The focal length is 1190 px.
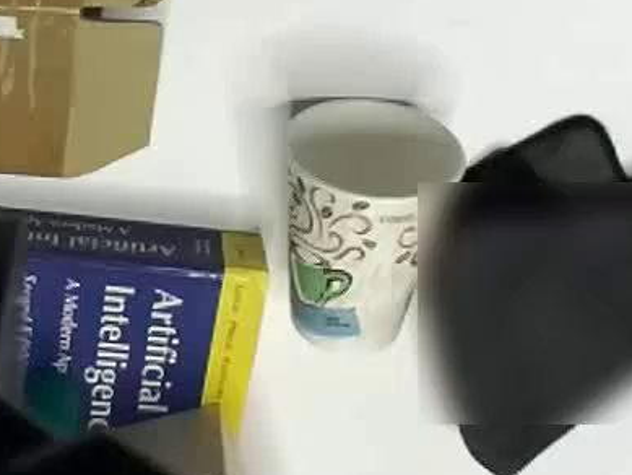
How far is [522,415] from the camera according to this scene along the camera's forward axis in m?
0.767

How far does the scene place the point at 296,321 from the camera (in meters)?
0.659

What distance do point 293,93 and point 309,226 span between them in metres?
0.078

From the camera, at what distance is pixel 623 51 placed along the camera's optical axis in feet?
2.132

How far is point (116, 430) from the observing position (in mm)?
696

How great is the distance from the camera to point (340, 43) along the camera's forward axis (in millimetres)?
625

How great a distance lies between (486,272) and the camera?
2.324ft

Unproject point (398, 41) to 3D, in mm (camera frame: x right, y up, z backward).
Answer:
(42, 102, -630)

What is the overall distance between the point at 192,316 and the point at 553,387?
0.233 meters

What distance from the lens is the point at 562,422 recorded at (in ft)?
2.538

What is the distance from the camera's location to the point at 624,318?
0.736 metres

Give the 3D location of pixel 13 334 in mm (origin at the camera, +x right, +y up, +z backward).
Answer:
(-37, -12, -143)

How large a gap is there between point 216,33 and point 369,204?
0.122 meters

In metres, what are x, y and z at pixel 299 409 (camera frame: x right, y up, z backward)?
(-0.012, -0.104, -0.750)

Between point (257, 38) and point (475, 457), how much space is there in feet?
1.032

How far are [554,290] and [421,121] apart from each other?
0.474 feet

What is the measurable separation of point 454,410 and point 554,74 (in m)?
0.226

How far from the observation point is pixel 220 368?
2.243 ft
